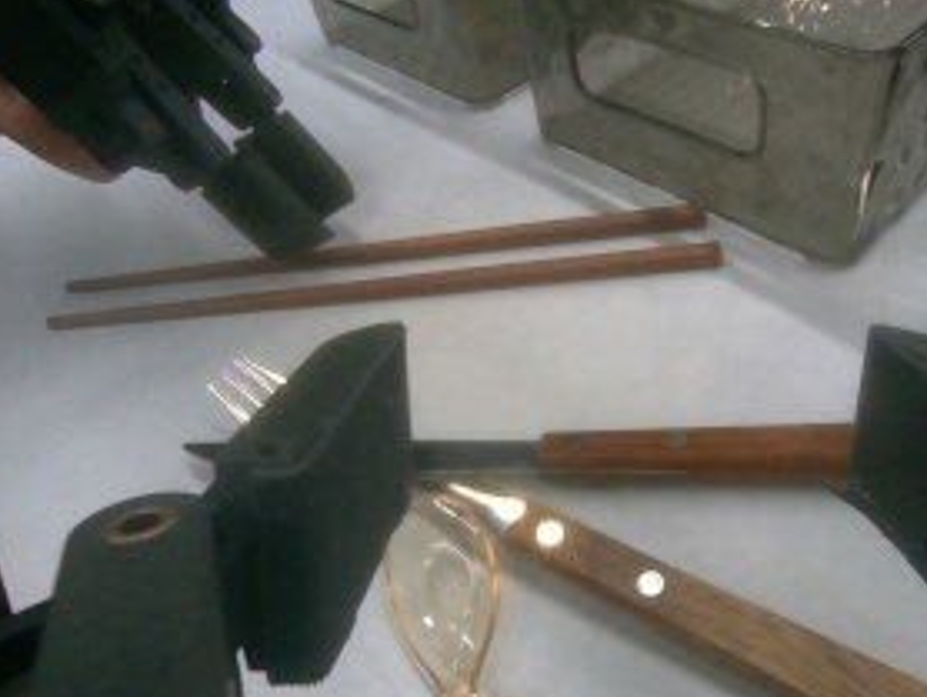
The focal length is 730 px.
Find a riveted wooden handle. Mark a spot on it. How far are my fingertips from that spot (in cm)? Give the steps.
Where the fingertips would meet: at (622, 376), depth ≈ 11.2 cm
Riveted wooden handle: at (855, 688), depth ≈ 14.6 cm
Ahead = object depth - fingertip depth = 14.6 - 11.2 = 3.4 cm
Right of the fingertips ≈ 5.0 cm
Down from the fingertips ≈ 6.6 cm
Distance = √(ahead² + right² + down²) = √(3.4² + 5.0² + 6.6²) = 9.0 cm
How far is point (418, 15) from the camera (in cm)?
32.7
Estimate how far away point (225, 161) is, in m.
0.232
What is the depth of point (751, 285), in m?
0.241
